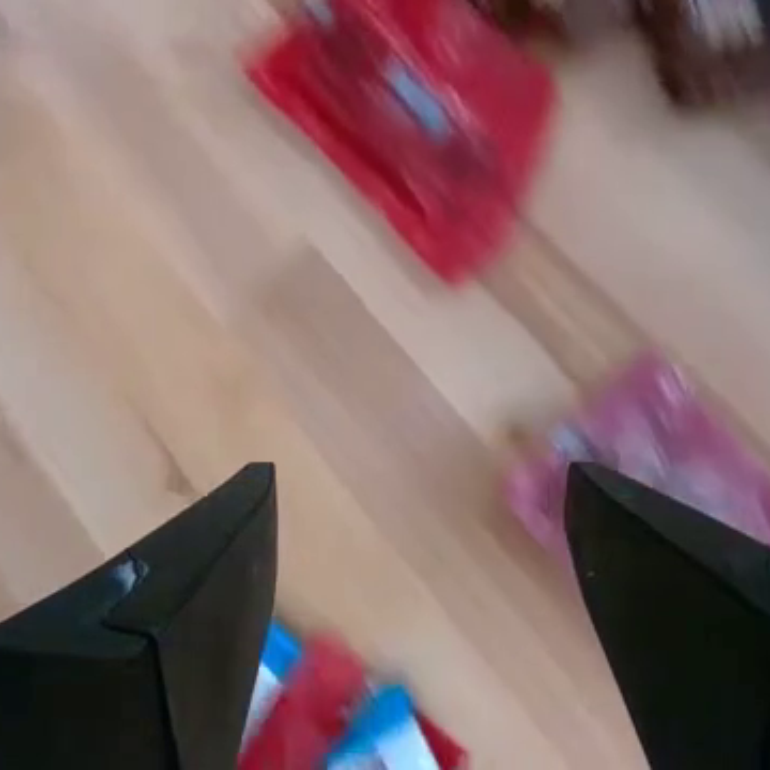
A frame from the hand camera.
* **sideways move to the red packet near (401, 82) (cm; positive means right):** -0.3
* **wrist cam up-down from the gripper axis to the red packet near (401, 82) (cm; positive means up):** 6.6
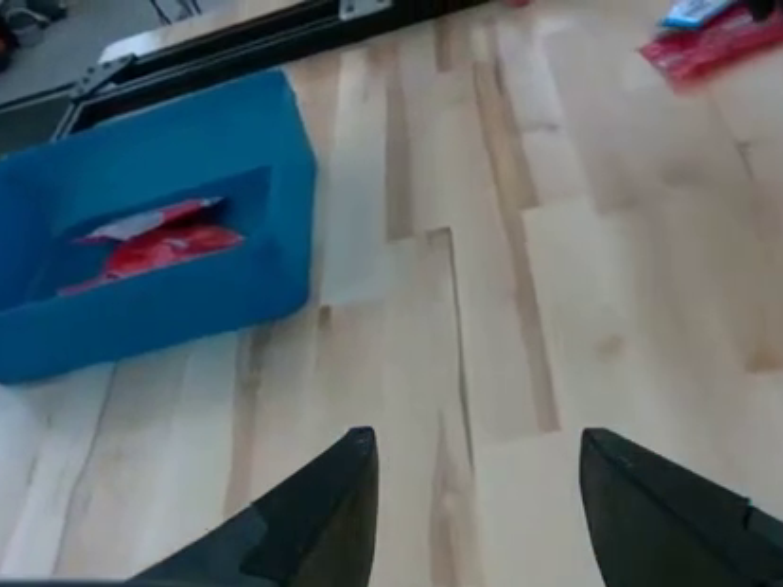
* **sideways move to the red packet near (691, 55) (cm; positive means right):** 17.1
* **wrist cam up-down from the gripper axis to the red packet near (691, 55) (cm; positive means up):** 10.0
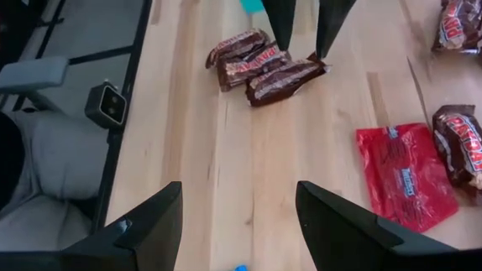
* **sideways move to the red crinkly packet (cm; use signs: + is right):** 15.6
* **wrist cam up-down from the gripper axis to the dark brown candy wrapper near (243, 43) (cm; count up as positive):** 6.0
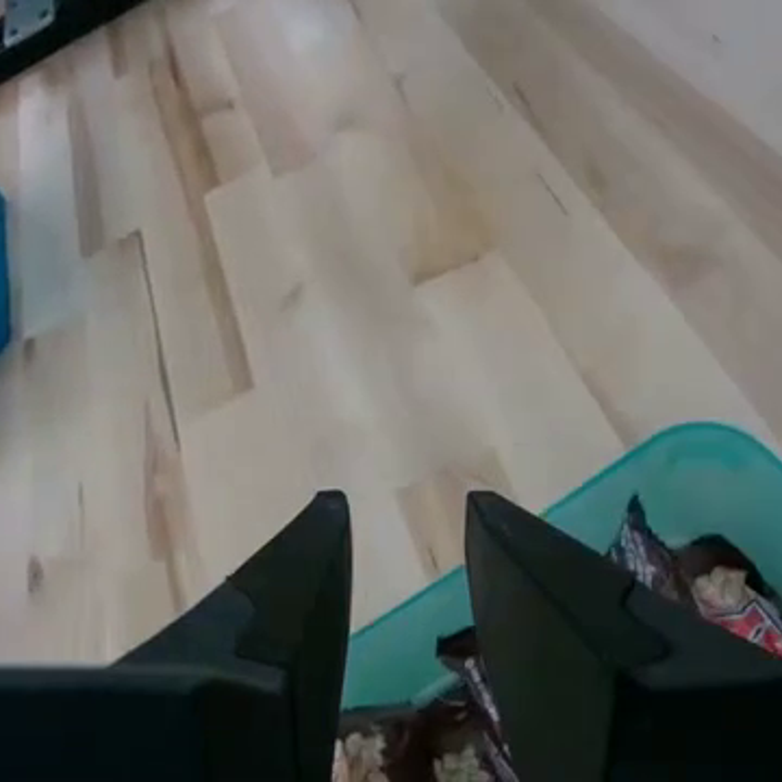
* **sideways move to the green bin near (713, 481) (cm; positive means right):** 9.2
